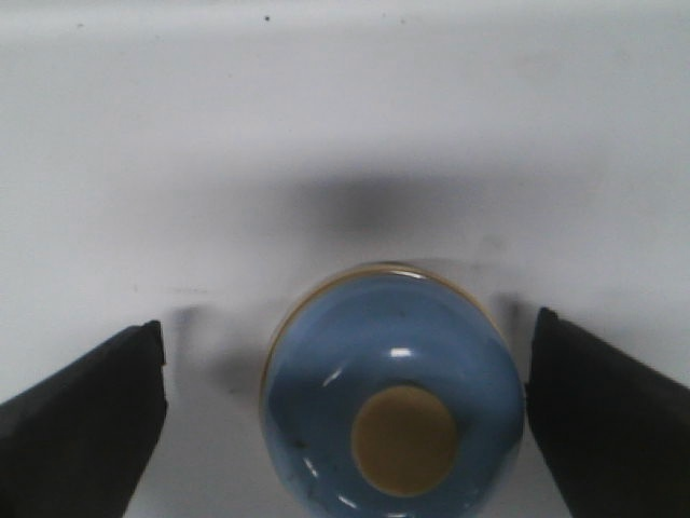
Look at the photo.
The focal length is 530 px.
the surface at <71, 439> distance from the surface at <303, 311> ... 2 in
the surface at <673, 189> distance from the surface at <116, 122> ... 6 in
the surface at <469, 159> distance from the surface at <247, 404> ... 3 in
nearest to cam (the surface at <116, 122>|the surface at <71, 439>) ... the surface at <71, 439>
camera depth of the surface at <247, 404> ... 5 in
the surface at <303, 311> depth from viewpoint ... 5 in
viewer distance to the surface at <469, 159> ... 6 in
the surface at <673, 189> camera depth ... 6 in
